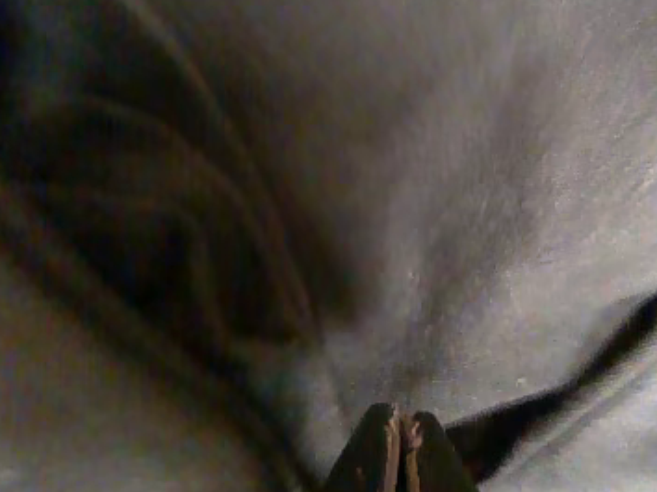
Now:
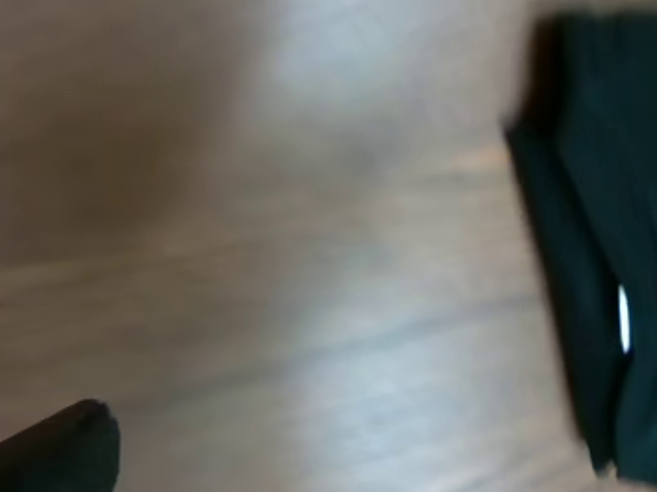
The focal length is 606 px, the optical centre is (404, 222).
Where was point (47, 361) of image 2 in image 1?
out of view
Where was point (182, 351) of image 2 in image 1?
out of view
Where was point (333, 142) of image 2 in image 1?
out of view
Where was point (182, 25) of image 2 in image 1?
out of view
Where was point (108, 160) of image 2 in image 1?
out of view
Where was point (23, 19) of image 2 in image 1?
out of view
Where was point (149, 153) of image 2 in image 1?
out of view
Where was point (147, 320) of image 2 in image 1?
out of view
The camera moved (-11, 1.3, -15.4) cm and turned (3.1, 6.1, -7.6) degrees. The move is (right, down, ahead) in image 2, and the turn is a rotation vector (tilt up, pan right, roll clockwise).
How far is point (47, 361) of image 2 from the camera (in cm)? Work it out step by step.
Match in image 1: out of view, so can't triangulate
Depth ≈ 24.0 cm
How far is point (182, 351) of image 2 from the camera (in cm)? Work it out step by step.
Match in image 1: out of view, so can't triangulate
Depth ≈ 25.2 cm
